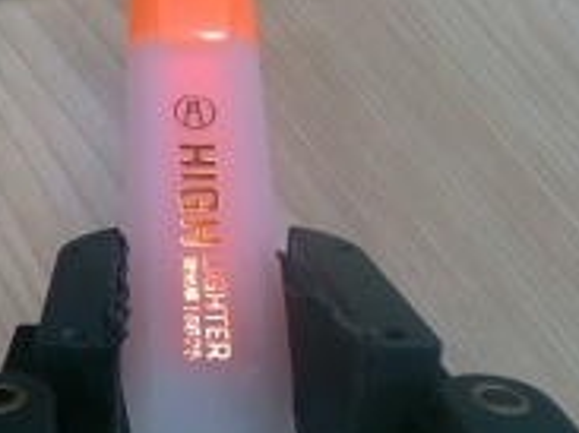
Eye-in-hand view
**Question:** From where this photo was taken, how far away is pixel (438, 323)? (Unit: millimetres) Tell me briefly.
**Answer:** In this image, the depth of pixel (438, 323) is roughly 159 mm.

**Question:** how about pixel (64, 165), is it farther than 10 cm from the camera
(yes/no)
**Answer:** yes

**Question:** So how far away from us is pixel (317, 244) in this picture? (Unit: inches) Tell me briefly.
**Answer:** The distance from the camera to pixel (317, 244) is 3.7 in.

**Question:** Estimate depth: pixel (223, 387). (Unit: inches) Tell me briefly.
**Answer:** Pixel (223, 387) lies at roughly 3.2 in from the camera.

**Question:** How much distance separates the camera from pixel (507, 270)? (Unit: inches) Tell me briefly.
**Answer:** The camera sees pixel (507, 270) at a depth of 6.6 in.

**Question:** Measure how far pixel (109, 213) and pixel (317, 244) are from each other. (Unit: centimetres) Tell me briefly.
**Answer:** Pixel (109, 213) and pixel (317, 244) sit about 7.9 cm from each other.

